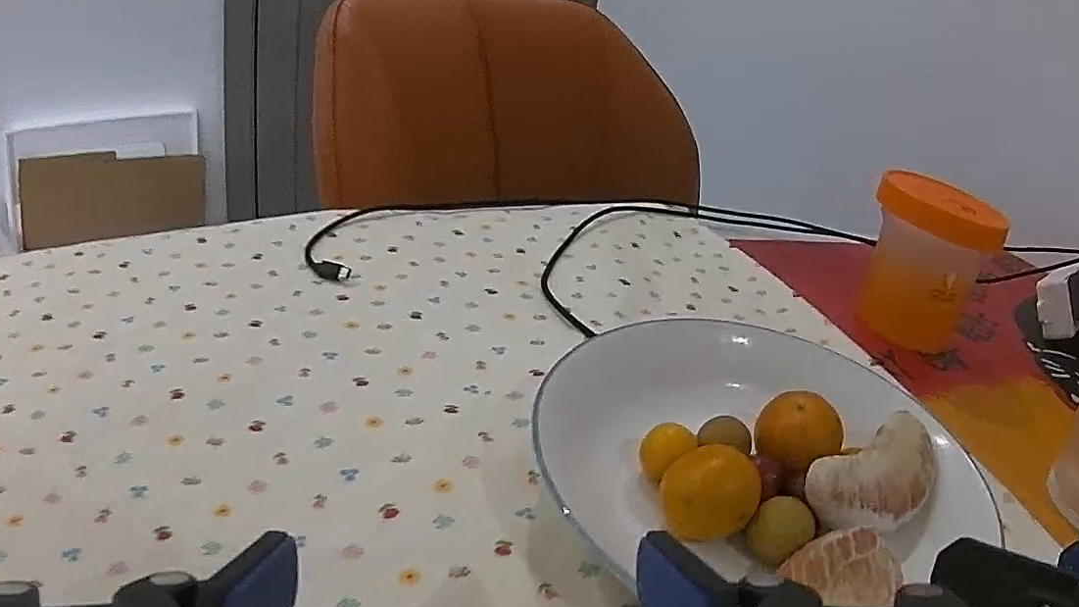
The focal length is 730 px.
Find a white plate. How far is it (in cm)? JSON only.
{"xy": [633, 378], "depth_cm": 33.1}
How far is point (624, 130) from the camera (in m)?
0.759
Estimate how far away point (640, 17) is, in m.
1.486
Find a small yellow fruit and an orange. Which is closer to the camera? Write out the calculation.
Small yellow fruit: pixel (665, 440), depth: about 29.3 cm
Orange: pixel (710, 488), depth: about 26.1 cm
Compare the depths: 26.1 < 29.3
Closer to the camera: orange
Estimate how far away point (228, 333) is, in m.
0.376
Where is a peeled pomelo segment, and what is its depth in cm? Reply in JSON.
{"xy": [883, 484], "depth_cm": 26.5}
